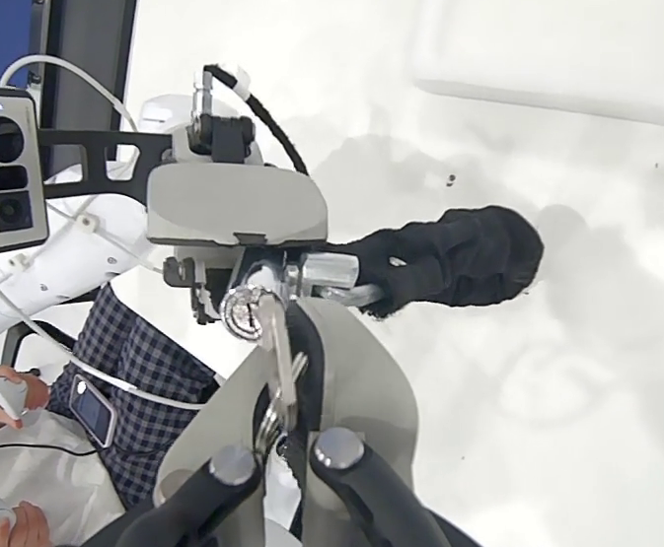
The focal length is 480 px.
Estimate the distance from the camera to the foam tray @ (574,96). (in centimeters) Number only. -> 30.9
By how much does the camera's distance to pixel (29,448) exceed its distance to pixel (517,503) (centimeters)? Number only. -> 38.7
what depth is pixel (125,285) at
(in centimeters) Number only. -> 67.5
